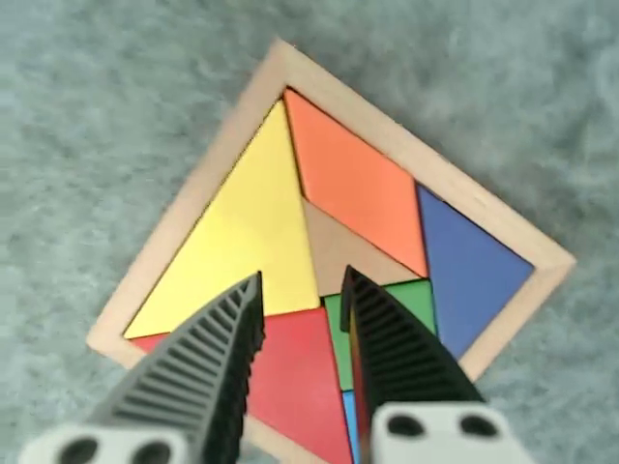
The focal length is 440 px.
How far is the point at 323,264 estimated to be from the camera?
0.143m

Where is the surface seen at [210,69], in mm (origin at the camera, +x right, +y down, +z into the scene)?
(-27, -47, 131)

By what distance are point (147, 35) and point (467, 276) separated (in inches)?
4.89

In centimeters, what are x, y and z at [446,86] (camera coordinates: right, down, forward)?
(4.4, -4.2, 13.2)

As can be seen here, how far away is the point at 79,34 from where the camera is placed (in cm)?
12.9

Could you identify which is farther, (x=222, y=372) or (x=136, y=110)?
(x=136, y=110)

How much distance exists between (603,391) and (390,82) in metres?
0.134

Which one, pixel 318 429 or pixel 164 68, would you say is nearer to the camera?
pixel 164 68

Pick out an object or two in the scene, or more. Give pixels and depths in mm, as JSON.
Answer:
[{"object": "big yellow triangle", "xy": [238, 232], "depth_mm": 141}, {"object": "dark blue triangle", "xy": [463, 265], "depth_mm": 144}, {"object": "tan triangle", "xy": [341, 252], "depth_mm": 142}, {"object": "square wooden tray", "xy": [426, 166], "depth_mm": 136}, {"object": "orange parallelogram", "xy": [359, 179], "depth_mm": 137}, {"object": "red triangle", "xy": [296, 362], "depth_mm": 151}]

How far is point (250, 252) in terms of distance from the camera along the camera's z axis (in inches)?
5.60

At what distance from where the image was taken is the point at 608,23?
12.6 centimetres

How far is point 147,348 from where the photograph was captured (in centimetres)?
14.9

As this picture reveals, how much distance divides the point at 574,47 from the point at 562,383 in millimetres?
112

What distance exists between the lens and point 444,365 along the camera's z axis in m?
0.090

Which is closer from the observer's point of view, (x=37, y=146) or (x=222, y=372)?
(x=222, y=372)

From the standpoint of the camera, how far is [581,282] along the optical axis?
0.148 meters

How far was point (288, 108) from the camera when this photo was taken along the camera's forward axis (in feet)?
0.431

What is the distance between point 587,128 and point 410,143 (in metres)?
0.054
